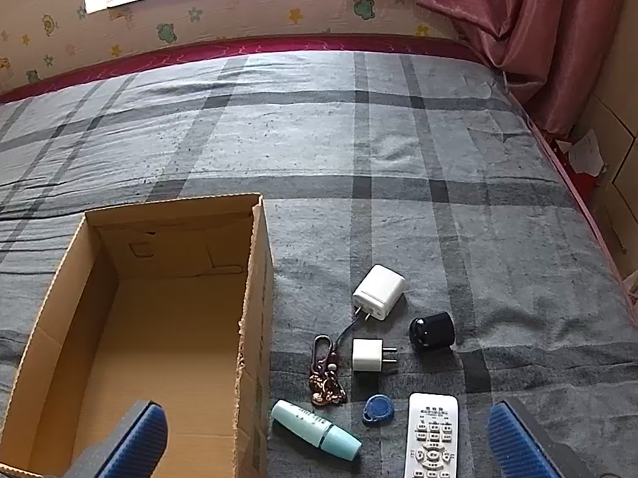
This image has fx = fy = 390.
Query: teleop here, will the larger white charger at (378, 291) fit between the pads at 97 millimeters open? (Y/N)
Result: Y
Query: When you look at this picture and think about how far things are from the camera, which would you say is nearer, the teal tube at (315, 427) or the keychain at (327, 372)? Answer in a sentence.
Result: Pretty sure it's the teal tube.
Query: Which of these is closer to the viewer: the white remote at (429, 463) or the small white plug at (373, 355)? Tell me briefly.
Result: The white remote, it seems.
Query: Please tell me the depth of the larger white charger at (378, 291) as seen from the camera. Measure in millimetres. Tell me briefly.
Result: About 429 millimeters from the camera.
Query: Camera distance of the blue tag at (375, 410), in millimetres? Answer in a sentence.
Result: The blue tag at (375, 410) sits about 362 millimeters away.
